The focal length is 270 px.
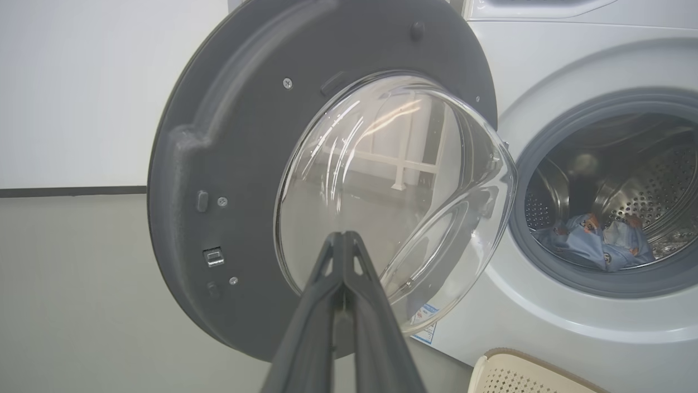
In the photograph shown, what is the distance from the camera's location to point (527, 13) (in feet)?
1.190

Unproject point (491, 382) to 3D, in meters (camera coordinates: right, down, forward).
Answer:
(0.276, 0.362, 0.521)

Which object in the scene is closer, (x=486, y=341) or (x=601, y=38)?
(x=601, y=38)

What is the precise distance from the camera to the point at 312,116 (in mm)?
208

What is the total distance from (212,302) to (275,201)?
84mm

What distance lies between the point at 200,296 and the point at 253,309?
4.9 cm

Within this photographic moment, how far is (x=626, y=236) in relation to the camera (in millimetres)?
483

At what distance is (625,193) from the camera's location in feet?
1.985

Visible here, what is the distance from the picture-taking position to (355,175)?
23.0cm

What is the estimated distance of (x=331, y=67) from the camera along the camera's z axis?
20.3cm

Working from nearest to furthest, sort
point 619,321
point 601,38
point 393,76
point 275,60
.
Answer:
point 275,60 < point 393,76 < point 601,38 < point 619,321

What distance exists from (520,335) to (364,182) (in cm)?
50.5

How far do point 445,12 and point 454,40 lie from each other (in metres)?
0.031

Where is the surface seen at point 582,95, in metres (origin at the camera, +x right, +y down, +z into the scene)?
(0.333, -0.145, 0.370)

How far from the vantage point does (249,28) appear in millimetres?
166

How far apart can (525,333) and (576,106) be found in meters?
0.412

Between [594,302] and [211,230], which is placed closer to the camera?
[211,230]

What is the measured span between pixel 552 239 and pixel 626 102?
0.263 meters

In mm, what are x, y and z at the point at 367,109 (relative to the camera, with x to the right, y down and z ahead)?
(15, -72, 224)

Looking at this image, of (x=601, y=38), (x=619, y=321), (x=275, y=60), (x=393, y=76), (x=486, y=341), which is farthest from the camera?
(x=486, y=341)

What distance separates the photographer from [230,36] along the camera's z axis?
16.1 centimetres

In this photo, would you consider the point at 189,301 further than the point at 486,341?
No

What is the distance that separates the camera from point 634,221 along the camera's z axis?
50.2 cm
